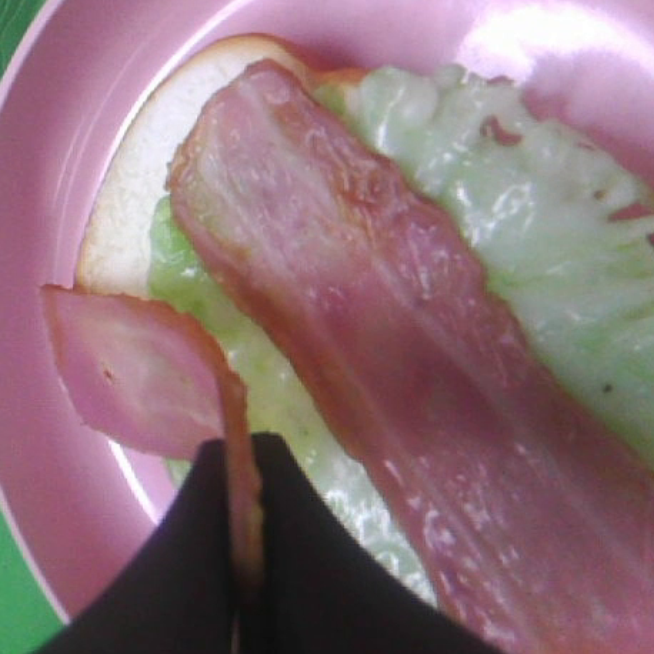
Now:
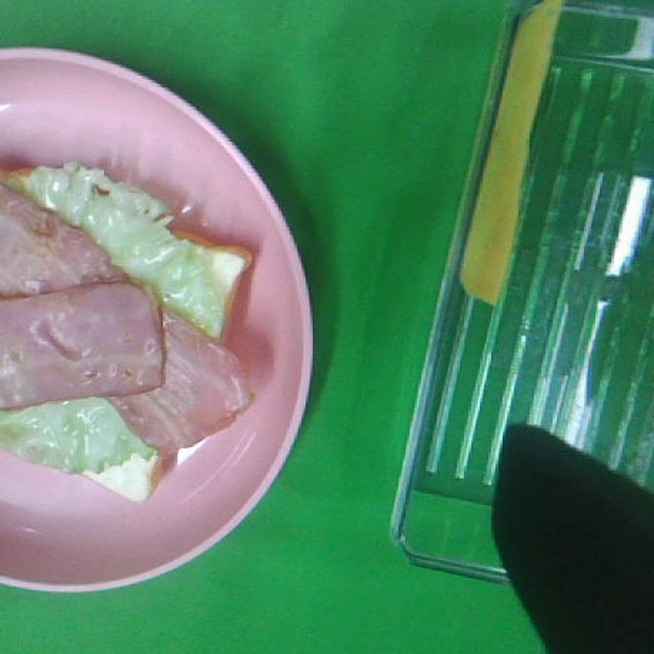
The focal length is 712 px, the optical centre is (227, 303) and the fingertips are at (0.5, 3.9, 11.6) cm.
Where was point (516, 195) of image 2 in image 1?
out of view
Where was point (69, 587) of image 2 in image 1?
out of view
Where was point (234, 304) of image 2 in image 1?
out of view
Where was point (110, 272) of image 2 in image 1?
[480, 306]
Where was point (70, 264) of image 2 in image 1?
[399, 271]
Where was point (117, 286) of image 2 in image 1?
[479, 350]
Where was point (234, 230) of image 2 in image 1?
out of view
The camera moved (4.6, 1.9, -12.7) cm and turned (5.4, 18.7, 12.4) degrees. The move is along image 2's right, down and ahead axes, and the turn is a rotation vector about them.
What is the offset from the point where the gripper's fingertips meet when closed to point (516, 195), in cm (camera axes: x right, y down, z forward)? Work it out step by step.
Match in image 1: out of view, so can't triangulate
Depth: about 20.5 cm
Right of the camera = (x - centre x) * depth / focal length = (516 - 227) * 20.5 / 712 = 8.3 cm
Down from the camera = (y - centre y) * depth / focal length = (195 - 303) * 20.5 / 712 = -3.1 cm
Offset = (right, down, depth) - fingertips = (8.3, -3.1, 20.5) - (0.5, 3.9, 11.6) = (7.8, -7.0, 8.9) cm
Would closing now pinch that exact spot? no
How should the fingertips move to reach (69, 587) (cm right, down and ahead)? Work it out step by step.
Match in image 1: out of view, so can't triangulate
Depth: about 28.4 cm
Right of the camera = (x - centre x) * depth / focal length = (69 - 227) * 28.4 / 712 = -6.3 cm
Down from the camera = (y - centre y) * depth / focal length = (587 - 303) * 28.4 / 712 = 11.3 cm
Offset = (right, down, depth) - fingertips = (-6.3, 11.3, 28.4) - (0.5, 3.9, 11.6) = (-6.8, 7.4, 16.8) cm
Would closing now pinch that exact spot? no
